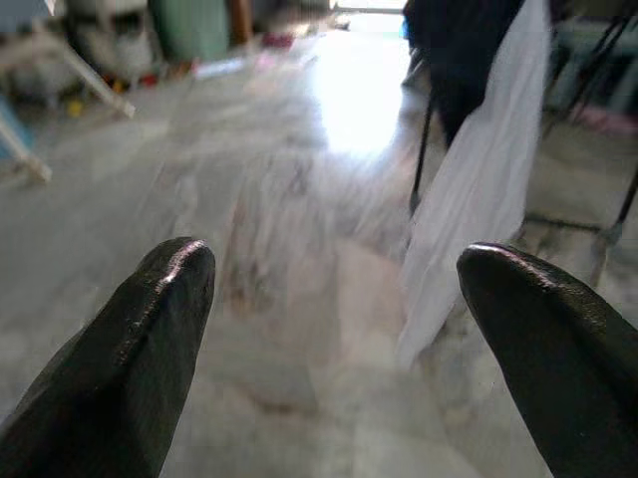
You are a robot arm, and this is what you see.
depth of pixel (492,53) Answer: I'd say 440 mm.
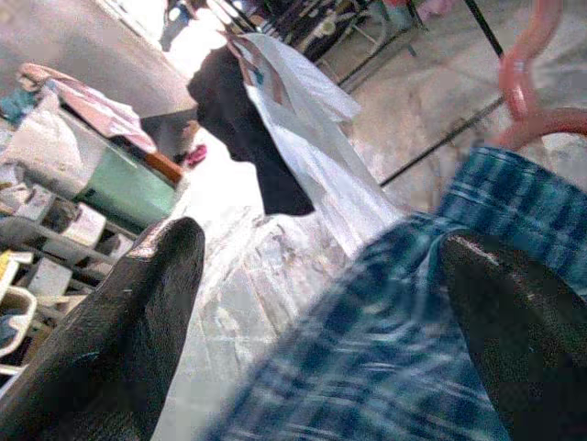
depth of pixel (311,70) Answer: I'd say 803 mm.
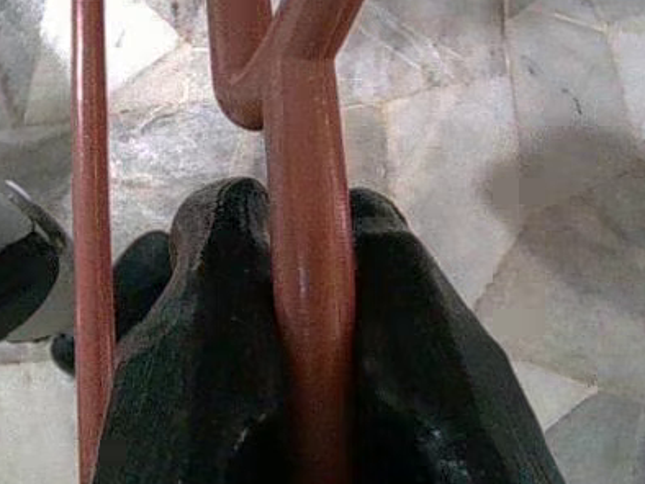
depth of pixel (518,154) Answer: I'd say 770 mm.
